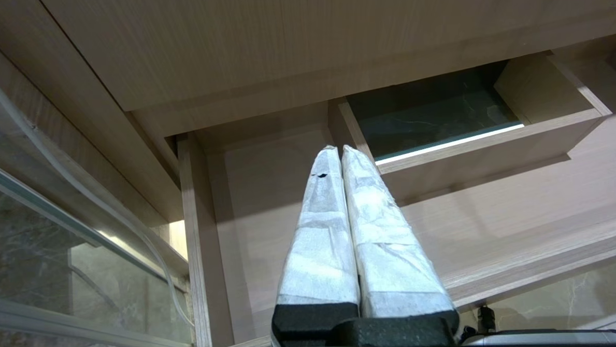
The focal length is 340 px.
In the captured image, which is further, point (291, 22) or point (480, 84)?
point (480, 84)

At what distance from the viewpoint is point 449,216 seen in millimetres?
599

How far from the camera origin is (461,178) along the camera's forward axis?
60.6cm

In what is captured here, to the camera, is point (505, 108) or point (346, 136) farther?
point (505, 108)

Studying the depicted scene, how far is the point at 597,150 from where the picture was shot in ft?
2.166

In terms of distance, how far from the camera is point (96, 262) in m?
0.467

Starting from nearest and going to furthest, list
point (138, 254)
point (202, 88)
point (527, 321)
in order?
1. point (202, 88)
2. point (138, 254)
3. point (527, 321)

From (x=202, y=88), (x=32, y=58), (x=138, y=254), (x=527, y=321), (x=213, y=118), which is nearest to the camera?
(x=32, y=58)

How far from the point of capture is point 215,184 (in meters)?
0.643

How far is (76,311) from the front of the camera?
1.289ft

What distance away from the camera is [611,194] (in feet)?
2.006

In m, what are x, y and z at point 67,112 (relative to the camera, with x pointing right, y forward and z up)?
(-0.281, 0.392, 0.071)

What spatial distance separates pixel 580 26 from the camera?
0.529 meters

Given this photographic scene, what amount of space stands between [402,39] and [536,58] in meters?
0.380

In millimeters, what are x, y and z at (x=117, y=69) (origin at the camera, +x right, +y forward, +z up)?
(-207, 365, 113)

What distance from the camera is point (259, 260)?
1.853 ft

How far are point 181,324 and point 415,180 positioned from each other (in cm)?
53.9

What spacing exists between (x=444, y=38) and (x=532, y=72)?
32.9 centimetres

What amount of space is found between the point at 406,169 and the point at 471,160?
0.417ft

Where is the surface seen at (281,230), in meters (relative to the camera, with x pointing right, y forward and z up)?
(-0.047, 0.592, -0.099)

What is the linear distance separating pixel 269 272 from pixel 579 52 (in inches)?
31.92

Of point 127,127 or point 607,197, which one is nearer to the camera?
point 127,127

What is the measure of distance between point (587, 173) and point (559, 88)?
172 millimetres
